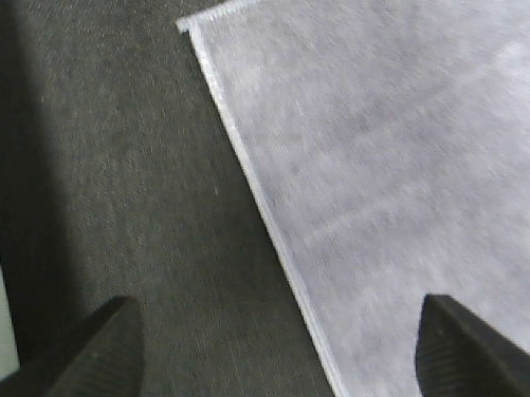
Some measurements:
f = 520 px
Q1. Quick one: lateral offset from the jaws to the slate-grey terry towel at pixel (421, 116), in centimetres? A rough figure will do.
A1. Right: 6 cm

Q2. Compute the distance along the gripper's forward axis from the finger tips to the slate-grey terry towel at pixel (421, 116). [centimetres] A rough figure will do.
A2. 13 cm

